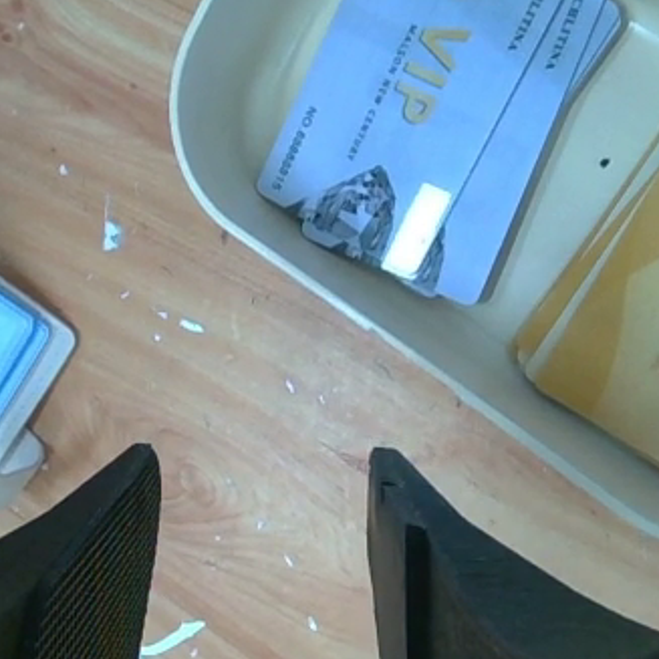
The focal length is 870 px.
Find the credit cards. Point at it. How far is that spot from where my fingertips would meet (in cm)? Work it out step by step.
Where the fingertips would meet: pixel (263, 470), depth ≈ 14.9 cm
Credit cards: pixel (440, 101), depth ≈ 22.6 cm
Ahead = object depth − fingertip depth = 22.6 − 14.9 = 7.7 cm
Right of the fingertips ≈ 4.3 cm
Down from the fingertips ≈ -8.6 cm
Total distance = √(ahead² + right² + down²) = √(7.7² + 4.3² + (-8.6)²) = 12.3 cm
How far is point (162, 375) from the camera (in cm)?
28.3
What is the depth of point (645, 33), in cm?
21.0
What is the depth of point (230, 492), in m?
0.277
